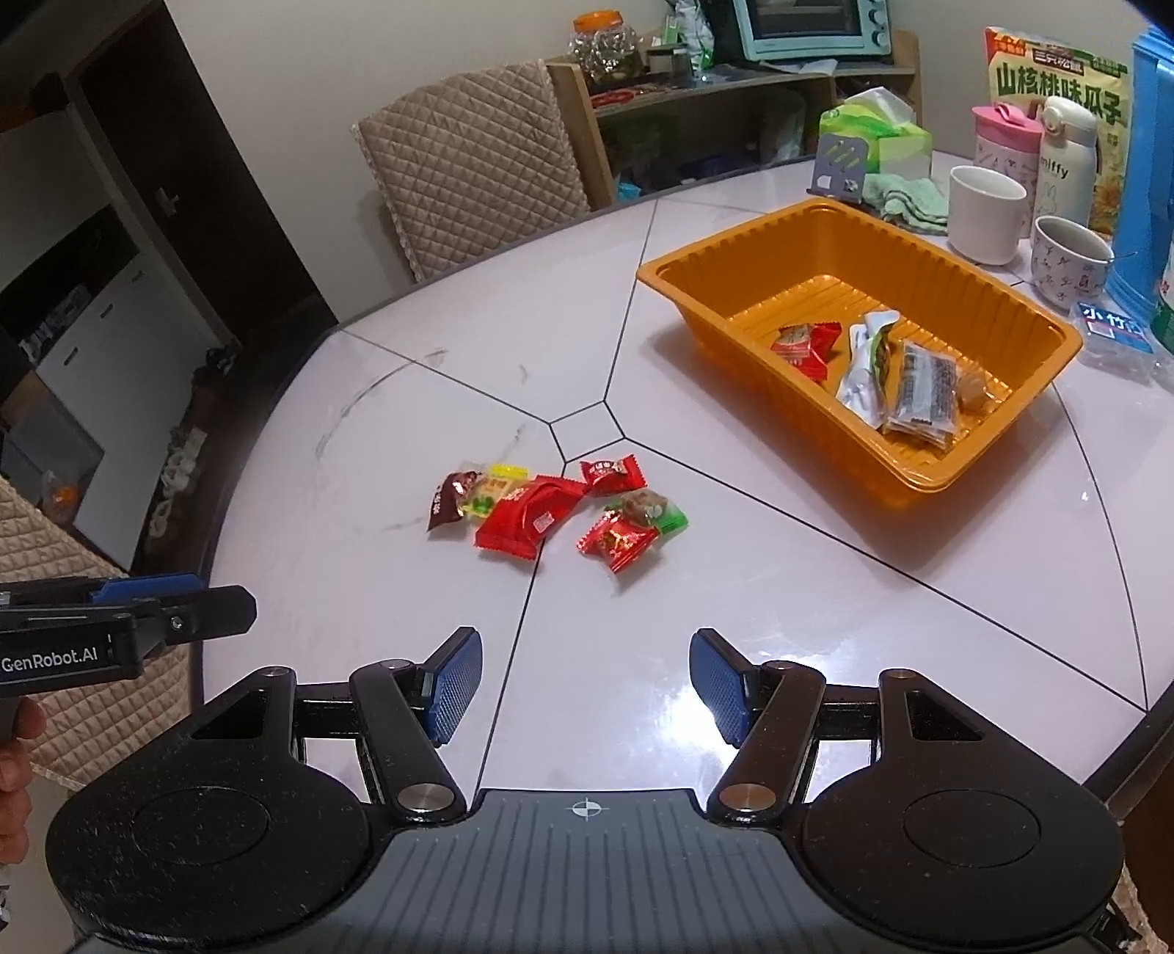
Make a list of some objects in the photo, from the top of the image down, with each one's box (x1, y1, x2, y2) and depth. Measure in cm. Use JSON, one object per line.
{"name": "green tissue pack", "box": [819, 88, 933, 180], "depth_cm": 48.2}
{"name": "white cup", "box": [948, 166, 1028, 266], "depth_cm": 35.2}
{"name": "orange plastic basket", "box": [638, 199, 1082, 506], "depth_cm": 43.2}
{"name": "white snack packet", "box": [836, 311, 900, 429], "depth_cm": 32.9}
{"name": "red candy packet", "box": [771, 322, 842, 383], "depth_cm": 34.2}
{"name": "white snack packet", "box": [886, 341, 958, 448], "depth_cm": 29.8}
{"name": "red candy packet", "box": [580, 455, 646, 496], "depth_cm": 33.8}
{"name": "yellow candy packet", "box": [462, 463, 529, 520], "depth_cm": 37.0}
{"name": "red candy packet", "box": [475, 476, 587, 560], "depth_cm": 32.6}
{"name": "green candy packet", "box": [606, 488, 688, 536], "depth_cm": 31.4}
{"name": "red candy packet", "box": [577, 511, 660, 574], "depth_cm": 30.9}

